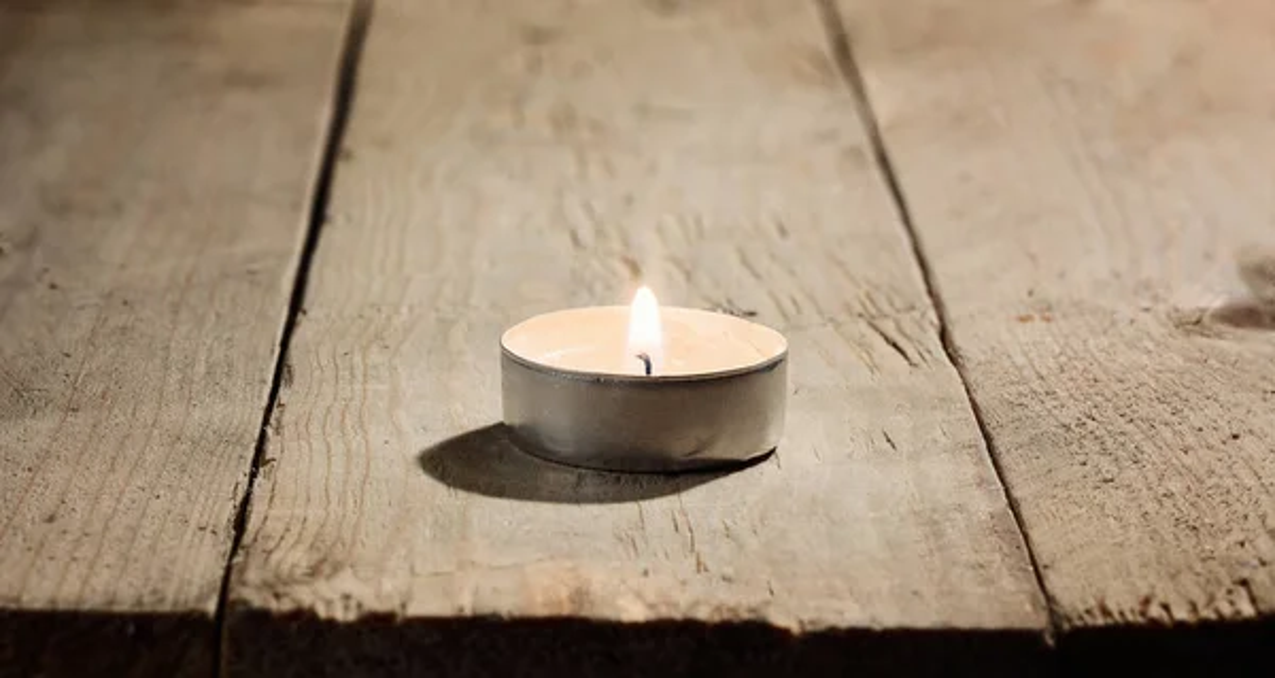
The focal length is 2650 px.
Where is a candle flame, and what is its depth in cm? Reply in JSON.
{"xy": [644, 334], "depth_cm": 36.4}
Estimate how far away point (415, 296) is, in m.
0.424
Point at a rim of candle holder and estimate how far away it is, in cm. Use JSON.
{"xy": [642, 377], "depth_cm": 34.7}
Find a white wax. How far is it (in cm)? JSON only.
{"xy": [613, 339], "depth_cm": 38.5}
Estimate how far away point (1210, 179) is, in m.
0.467
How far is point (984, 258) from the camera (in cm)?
44.0
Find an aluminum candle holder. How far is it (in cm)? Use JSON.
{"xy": [644, 387], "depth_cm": 34.7}
